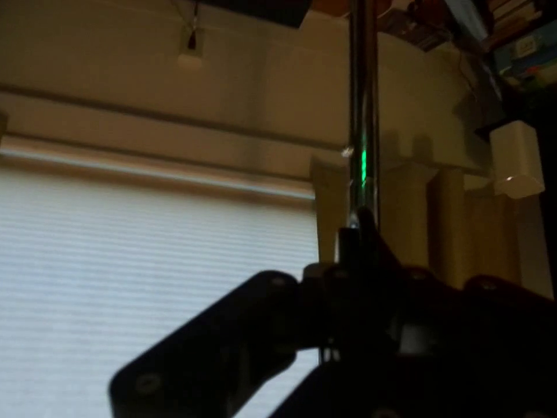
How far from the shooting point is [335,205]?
1264mm

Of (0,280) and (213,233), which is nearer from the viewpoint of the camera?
(0,280)

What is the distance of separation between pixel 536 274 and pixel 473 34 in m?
0.87

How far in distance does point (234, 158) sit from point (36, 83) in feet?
1.90

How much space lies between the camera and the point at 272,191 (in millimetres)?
1265

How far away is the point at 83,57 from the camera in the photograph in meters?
1.25

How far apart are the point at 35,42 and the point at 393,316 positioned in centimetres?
140.7

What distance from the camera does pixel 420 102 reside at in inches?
64.78

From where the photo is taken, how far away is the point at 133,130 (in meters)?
1.21

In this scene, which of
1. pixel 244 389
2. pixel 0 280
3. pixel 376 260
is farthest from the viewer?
pixel 0 280

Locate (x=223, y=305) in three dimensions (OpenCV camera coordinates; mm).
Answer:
(-14, 25, 111)

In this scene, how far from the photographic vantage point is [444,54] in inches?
69.51

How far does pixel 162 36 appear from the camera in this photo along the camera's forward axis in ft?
4.50

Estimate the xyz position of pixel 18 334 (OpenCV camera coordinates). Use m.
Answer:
(-0.588, 0.283, 0.964)

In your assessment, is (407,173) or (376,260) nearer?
(376,260)

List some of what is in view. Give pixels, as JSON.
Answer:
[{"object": "pleated window blind", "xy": [136, 260]}]

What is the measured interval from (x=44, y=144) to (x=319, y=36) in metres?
1.01

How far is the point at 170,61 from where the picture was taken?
1.34 metres
